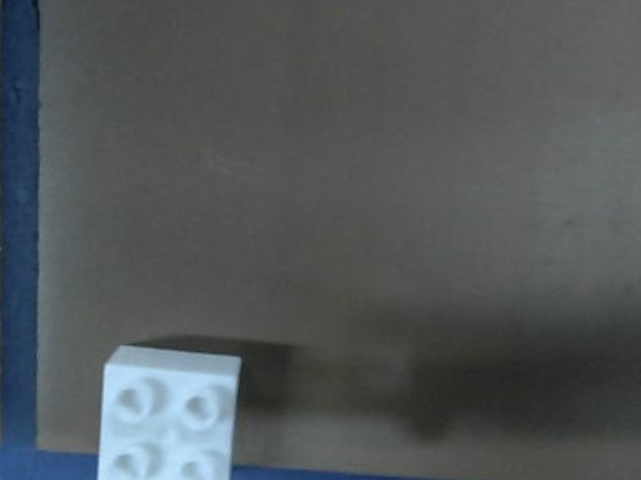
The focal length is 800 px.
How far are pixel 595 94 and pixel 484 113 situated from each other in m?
0.026

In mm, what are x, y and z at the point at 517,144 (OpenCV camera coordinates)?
(47, -23, 201)

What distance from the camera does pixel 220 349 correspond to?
20.4 cm

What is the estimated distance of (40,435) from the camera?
0.673 feet

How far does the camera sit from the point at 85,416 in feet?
0.673

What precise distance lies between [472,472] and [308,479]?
4.2 cm

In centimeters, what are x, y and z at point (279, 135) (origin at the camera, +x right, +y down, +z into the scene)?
(-1.0, -2.6, 19.8)

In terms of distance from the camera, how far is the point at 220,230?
0.200 m

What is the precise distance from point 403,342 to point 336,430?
2.9cm

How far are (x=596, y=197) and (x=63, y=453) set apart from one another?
5.93 inches

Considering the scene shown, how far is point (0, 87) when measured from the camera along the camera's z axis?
7.67 inches

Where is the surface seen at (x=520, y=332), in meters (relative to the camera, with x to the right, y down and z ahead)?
(0.050, 0.023, 0.205)

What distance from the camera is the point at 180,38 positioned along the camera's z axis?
0.640 ft

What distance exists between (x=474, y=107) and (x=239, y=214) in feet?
0.205

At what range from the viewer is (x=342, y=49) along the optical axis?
0.197 m

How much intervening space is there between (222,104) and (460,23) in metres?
0.060

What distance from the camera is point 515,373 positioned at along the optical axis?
0.676ft

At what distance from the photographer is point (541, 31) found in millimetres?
198
